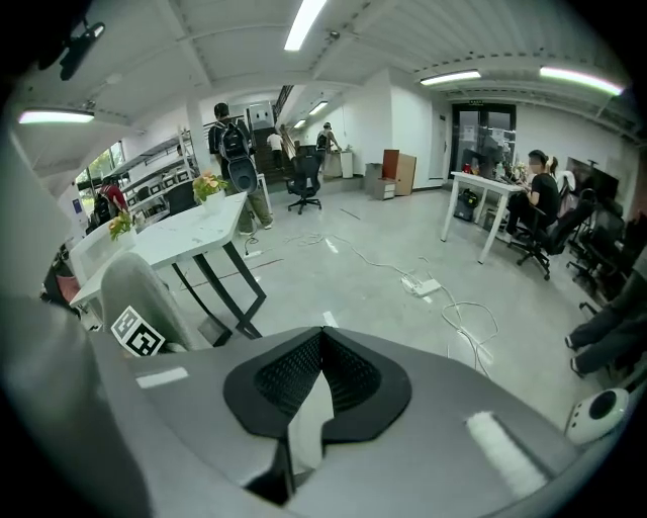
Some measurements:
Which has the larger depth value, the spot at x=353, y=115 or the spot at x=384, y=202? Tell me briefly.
the spot at x=353, y=115
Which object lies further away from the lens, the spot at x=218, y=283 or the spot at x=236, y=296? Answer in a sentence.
The spot at x=236, y=296 is farther.
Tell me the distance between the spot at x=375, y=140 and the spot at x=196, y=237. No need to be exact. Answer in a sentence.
My estimate is 395 centimetres.
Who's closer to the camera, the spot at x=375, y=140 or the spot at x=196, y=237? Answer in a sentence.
The spot at x=196, y=237 is closer to the camera.
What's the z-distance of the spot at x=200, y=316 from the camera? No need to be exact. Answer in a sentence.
The depth is 95 centimetres.
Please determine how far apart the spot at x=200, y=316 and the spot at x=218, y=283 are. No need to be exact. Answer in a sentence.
My estimate is 85 centimetres.
